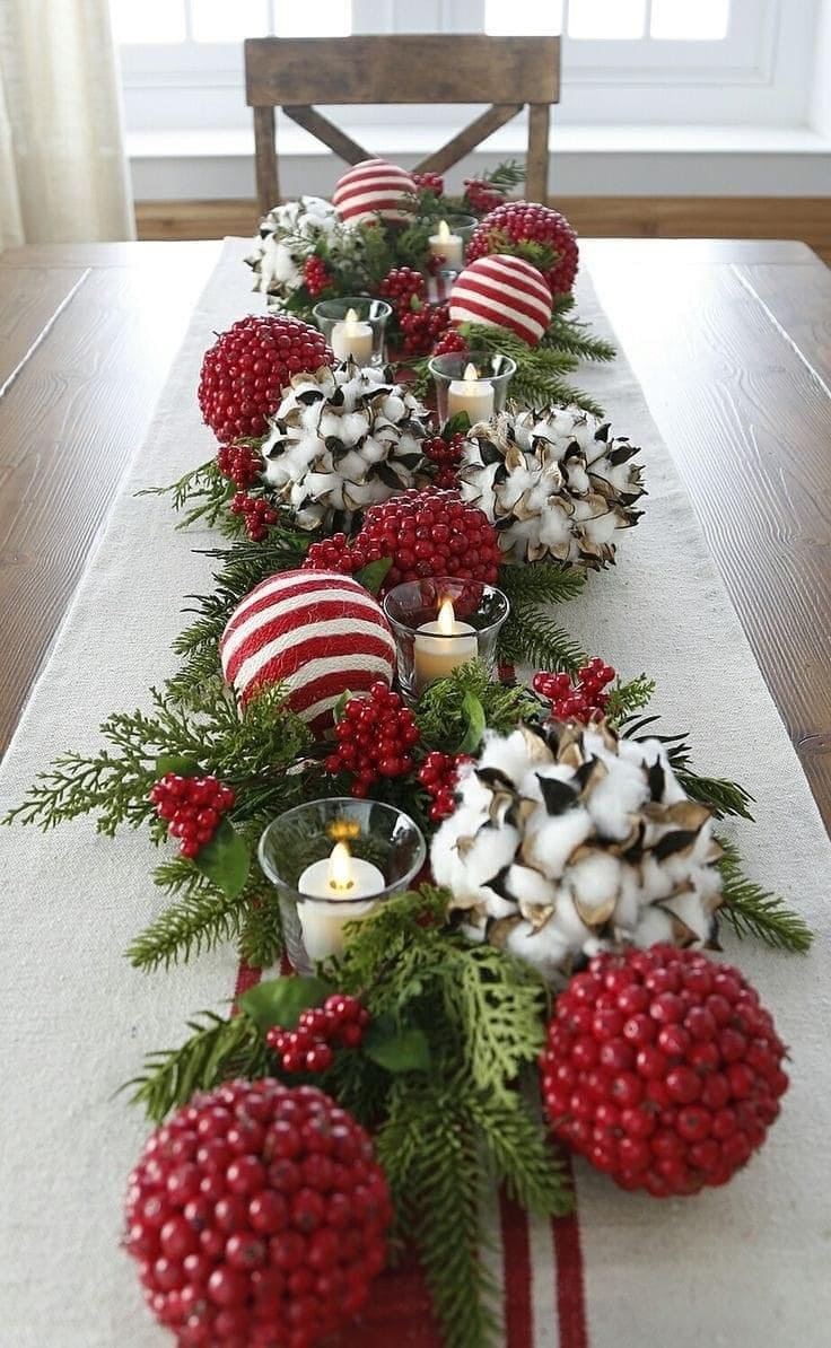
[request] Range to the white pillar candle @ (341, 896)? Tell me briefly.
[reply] From the lens, the white pillar candle @ (341, 896) is about 104.3 cm away.
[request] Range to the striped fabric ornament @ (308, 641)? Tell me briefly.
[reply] From the lens, the striped fabric ornament @ (308, 641) is about 120.7 cm away.
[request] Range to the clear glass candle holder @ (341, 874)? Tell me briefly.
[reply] From the lens, the clear glass candle holder @ (341, 874) is about 105.3 cm away.
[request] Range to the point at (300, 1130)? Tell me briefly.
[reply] From the lens, the point at (300, 1130) is about 88.6 cm away.
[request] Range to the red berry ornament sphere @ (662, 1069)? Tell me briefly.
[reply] From the lens, the red berry ornament sphere @ (662, 1069) is about 90.8 cm away.
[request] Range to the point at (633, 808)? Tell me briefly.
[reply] From the lens, the point at (633, 808) is about 99.0 cm away.
